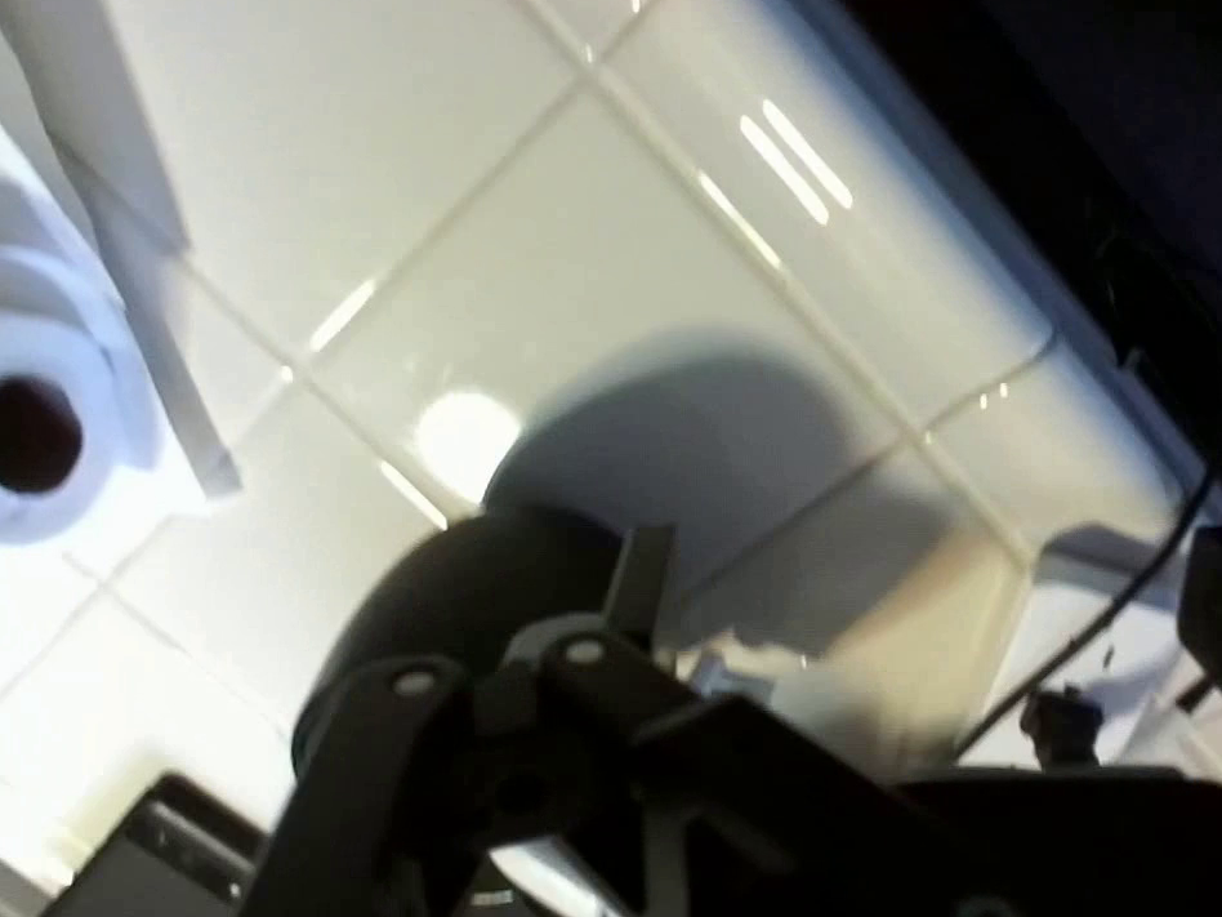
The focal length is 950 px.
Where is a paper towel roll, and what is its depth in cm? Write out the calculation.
Position in the image: (23, 427)
Edge pixels: (23, 249), (23, 544)
Apparent span = 544 − 249 = 295 px
Actual span ≈ 10.0 cm
Depth = focal length × actual span ÷ apparent span = 950 × 10.0 ÷ 295 = 32.2 cm
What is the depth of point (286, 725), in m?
0.422
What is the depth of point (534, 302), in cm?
31.4
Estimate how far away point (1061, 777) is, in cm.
9.6
